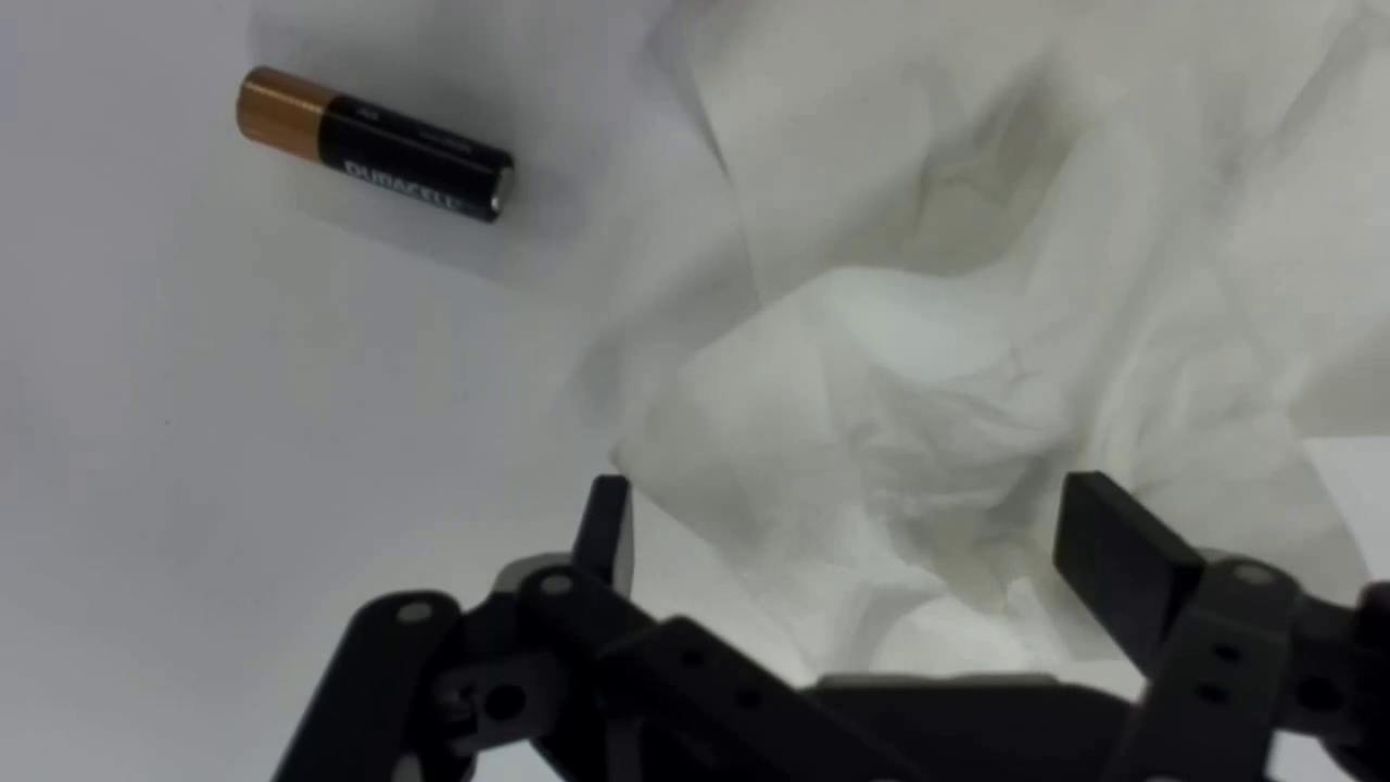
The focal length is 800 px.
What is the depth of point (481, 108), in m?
0.148
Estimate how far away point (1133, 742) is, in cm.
7.6
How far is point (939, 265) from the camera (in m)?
0.152
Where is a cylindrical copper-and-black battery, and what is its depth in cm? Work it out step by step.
Position in the image: (301, 117)
Edge pixels: (239, 96), (507, 192)
Span in the image = √((507 − 239)² + (192 − 96)²) = 285 px
True span ≈ 4.8 cm
Distance from the camera = focal length × true span / span in the image = 800 × 4.8 / 285 = 13.5 cm
